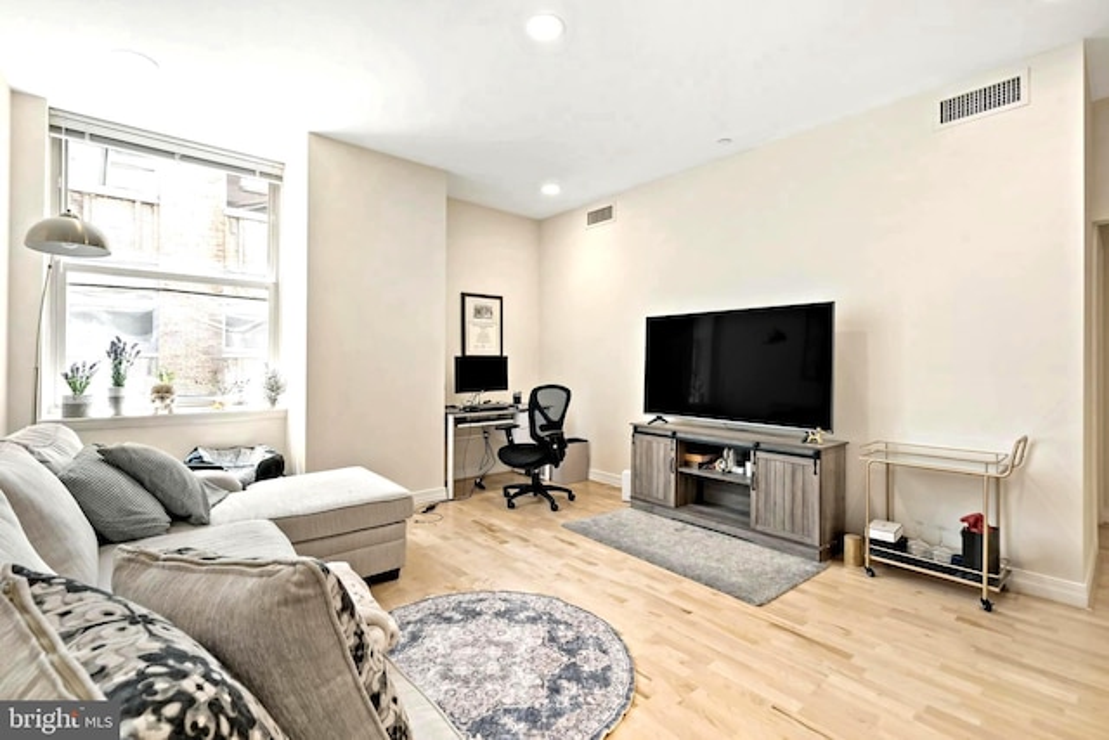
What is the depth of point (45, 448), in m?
2.283
